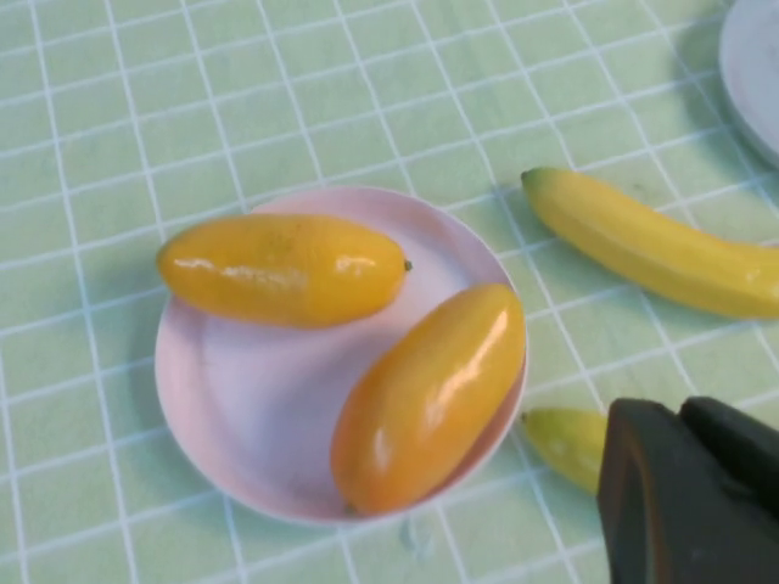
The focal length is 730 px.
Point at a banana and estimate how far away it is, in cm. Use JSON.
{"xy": [707, 273], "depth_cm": 36.0}
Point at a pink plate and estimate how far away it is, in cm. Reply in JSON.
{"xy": [252, 396], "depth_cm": 37.7}
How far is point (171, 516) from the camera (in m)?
0.35
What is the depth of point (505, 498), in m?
0.35
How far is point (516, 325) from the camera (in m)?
0.34
